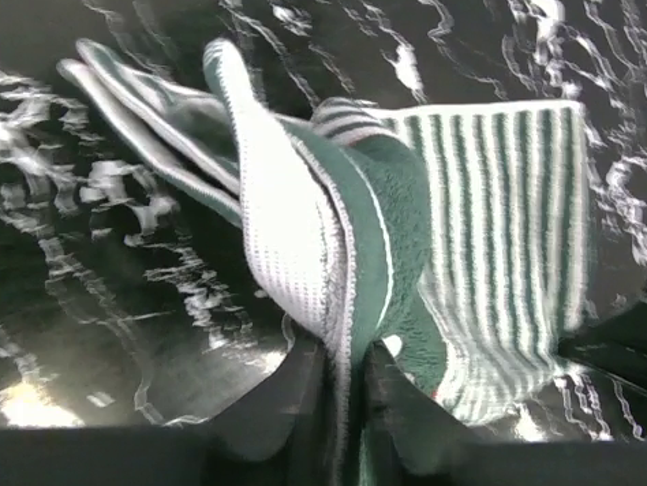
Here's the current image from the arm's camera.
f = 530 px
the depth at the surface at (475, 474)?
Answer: 3.1 centimetres.
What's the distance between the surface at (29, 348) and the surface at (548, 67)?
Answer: 37.4 centimetres.
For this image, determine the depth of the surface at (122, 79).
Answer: 26.9 centimetres.
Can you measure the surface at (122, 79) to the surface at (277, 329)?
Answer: 15.5 centimetres.
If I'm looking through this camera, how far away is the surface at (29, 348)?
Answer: 26.9 centimetres.
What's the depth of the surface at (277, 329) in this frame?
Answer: 31.3 centimetres.
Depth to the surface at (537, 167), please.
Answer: 37.5 centimetres.
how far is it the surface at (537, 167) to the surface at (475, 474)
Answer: 37.9 centimetres.
